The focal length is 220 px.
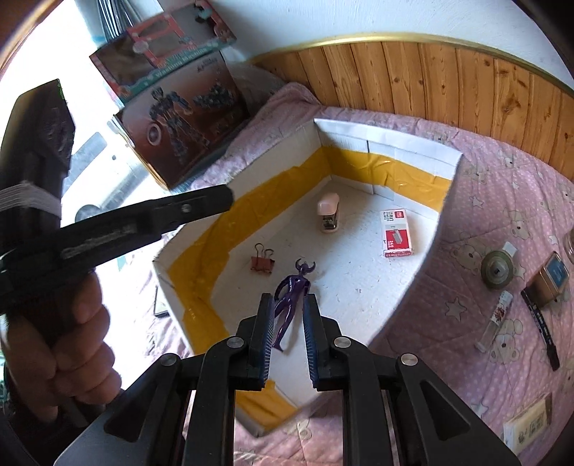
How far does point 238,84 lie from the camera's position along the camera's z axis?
2.163 ft

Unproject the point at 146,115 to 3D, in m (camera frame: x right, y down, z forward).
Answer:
(-0.420, -0.394, 0.490)

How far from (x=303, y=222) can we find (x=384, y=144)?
0.536ft

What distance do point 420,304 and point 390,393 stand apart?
7.69 inches

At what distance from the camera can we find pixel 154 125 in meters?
0.53

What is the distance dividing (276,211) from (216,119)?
56.9 cm

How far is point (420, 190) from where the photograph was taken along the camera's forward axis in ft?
0.79

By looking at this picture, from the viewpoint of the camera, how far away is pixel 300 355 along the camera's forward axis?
0.23 m

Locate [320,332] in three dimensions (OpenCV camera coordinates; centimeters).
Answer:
(1.5, 3.6, 8.6)

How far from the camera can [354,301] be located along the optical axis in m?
0.24

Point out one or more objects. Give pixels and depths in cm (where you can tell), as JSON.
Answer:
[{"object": "small brown tin", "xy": [551, 280]}, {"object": "orange binder clip", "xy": [263, 260], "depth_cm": 30.4}, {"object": "pink stapler", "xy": [328, 212], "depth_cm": 28.8}, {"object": "red-and-white staple packet", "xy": [395, 233], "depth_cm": 25.1}, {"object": "round metal disc", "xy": [497, 274]}, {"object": "small vial", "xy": [495, 323]}]

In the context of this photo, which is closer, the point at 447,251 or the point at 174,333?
the point at 447,251

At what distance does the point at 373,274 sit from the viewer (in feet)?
0.81

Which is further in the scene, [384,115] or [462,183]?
[384,115]

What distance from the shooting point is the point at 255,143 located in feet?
1.89

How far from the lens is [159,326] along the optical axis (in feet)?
1.17

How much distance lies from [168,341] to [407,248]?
39.7 centimetres

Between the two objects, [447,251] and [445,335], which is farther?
[447,251]
